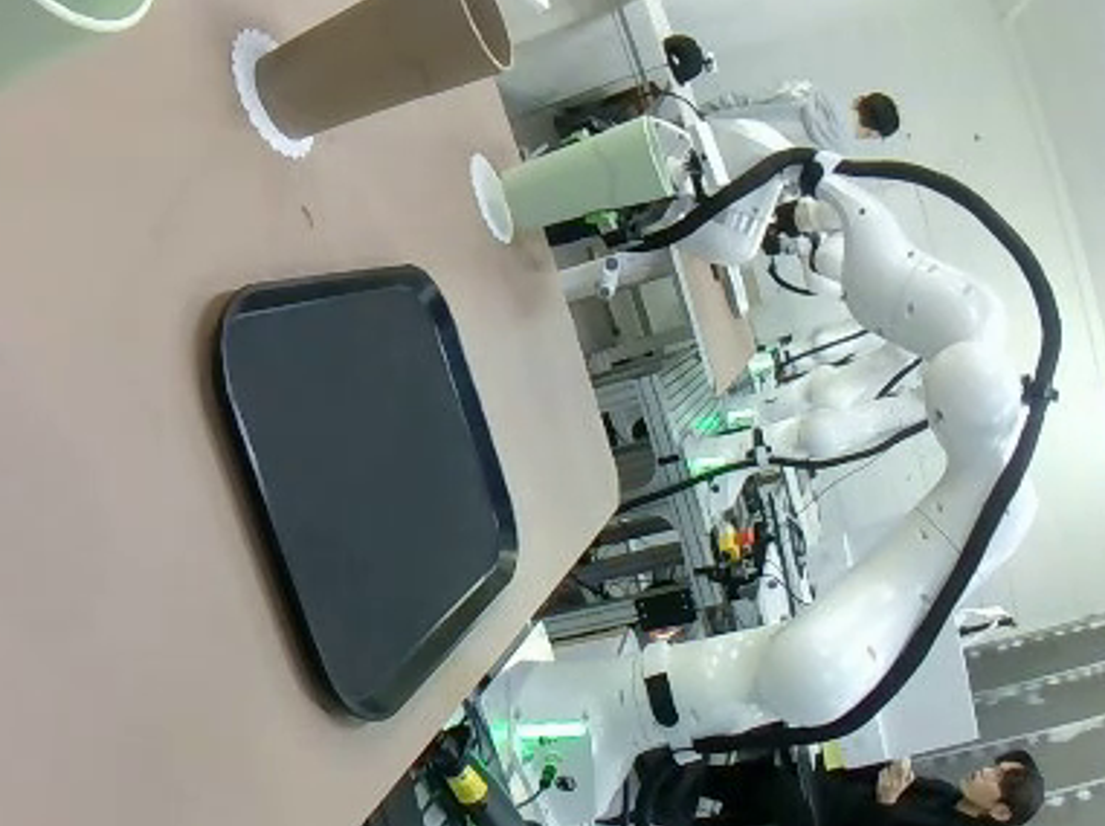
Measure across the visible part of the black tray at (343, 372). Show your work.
Actual span ≈ 26.2 cm
Opposite edges: (312, 280), (434, 664)
Span in the image = √((434 - 312)² + (664 - 280)²) = 403 px
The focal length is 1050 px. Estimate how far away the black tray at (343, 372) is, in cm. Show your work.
Distance from the camera = focal length × actual span / span in the image = 1050 × 26.2 / 403 = 68.3 cm
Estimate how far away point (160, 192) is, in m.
0.534
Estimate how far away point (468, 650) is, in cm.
75.8
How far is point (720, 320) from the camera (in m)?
2.693
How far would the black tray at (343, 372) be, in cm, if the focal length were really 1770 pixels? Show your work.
Distance from the camera = focal length × actual span / span in the image = 1770 × 26.2 / 403 = 115.1 cm
